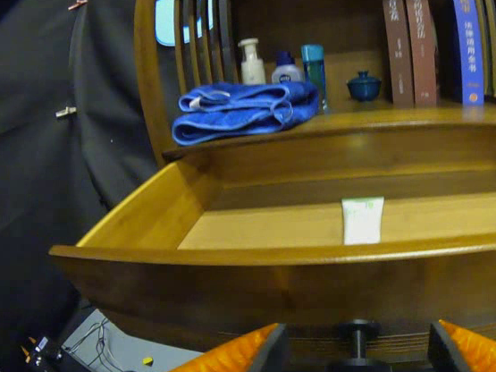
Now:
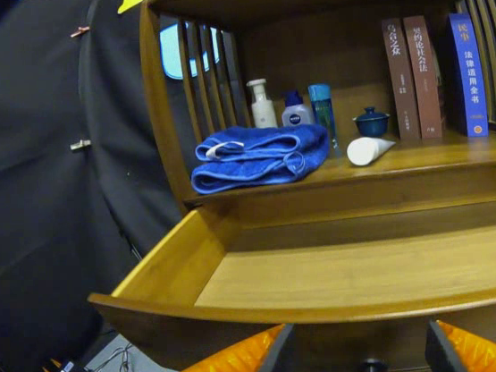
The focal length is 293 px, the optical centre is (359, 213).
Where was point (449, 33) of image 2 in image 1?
[450, 5]
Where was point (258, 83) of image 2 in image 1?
[250, 43]
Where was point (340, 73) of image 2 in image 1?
[335, 39]
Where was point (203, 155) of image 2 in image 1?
[186, 106]
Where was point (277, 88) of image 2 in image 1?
[269, 52]
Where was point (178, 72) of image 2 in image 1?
[170, 39]
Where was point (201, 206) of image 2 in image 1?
[180, 158]
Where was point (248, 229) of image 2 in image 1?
[228, 188]
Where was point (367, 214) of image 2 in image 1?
[354, 175]
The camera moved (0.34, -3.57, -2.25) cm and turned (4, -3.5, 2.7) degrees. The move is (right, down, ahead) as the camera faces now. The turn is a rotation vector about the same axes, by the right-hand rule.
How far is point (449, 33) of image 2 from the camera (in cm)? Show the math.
Same point in image 1: (450, 5)
Lens distortion: too large to triangulate
Depth by eye ≈ 40.5 cm
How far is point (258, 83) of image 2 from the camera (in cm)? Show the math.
Same point in image 1: (250, 43)
Lens distortion: too large to triangulate
Depth by eye ≈ 48.5 cm
